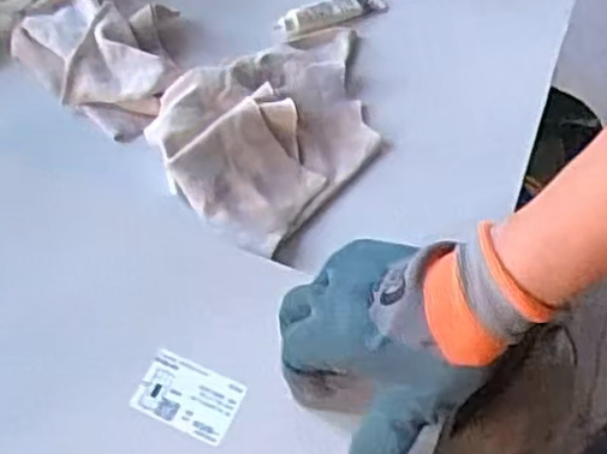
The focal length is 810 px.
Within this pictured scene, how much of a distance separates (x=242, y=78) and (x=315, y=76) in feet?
0.200

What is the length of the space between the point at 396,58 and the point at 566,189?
11.26 inches

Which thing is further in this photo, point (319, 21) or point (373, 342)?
point (319, 21)

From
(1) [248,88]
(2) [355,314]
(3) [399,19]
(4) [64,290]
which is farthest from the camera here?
(3) [399,19]

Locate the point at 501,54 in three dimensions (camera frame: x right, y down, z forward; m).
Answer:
(0.166, -0.144, 0.675)

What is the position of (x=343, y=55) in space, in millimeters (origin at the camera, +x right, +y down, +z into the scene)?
(32, -138, 651)

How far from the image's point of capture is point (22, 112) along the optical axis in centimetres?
62.6

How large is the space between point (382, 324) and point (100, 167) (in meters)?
0.280

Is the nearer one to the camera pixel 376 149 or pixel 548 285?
pixel 548 285

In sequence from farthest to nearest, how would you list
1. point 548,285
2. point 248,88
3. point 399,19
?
point 399,19 → point 248,88 → point 548,285

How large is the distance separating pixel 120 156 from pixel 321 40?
7.54 inches

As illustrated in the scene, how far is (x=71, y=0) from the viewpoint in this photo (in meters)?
0.668

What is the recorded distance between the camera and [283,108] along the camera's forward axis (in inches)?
23.18

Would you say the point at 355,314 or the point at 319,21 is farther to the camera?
the point at 319,21

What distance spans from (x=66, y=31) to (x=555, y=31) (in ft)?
1.326

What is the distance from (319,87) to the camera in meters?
0.634

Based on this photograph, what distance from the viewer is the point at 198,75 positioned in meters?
0.603

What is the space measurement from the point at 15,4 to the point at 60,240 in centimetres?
23.1

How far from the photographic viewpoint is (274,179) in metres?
0.584

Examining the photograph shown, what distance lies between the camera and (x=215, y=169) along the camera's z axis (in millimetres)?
581

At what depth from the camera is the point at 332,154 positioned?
61.1cm

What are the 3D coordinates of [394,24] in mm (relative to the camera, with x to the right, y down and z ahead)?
(78, -173, 687)

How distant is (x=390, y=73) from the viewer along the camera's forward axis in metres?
0.660
